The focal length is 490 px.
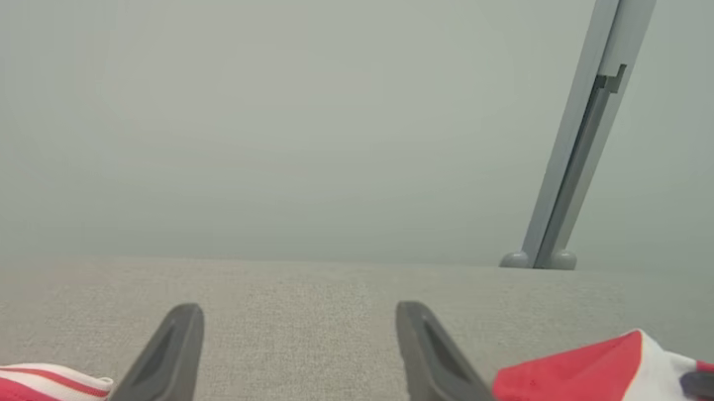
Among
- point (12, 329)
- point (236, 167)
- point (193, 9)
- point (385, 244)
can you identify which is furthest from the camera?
point (385, 244)

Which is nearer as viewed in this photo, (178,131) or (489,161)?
(178,131)

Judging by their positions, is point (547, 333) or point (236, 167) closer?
point (547, 333)

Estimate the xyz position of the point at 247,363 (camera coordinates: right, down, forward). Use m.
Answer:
(-0.064, 0.095, 0.270)

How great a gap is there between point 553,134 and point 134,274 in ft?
1.83

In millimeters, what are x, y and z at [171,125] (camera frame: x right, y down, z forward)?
(-231, -94, 609)

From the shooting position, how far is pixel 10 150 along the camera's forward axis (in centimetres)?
58.8

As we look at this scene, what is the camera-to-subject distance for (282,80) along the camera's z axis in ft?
2.01

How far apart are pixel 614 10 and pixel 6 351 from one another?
71.4 cm

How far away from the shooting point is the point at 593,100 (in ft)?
2.25

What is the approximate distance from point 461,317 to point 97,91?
50.3 centimetres

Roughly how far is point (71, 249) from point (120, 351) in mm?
458

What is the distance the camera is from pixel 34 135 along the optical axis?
587 mm

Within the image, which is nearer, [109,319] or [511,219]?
[109,319]

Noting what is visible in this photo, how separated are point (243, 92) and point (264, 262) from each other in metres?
0.29

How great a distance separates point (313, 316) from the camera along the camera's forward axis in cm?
32.5

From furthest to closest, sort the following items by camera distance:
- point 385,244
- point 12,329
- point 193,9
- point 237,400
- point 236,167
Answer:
point 385,244 → point 236,167 → point 193,9 → point 12,329 → point 237,400

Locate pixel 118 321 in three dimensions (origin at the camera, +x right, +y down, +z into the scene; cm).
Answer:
(-15.7, 7.8, 29.9)

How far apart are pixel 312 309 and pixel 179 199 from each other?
383 mm

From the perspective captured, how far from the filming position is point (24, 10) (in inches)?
21.27

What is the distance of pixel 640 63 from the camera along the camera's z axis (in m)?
0.67

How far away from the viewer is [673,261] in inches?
30.91

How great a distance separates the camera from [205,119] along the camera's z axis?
61.4 cm
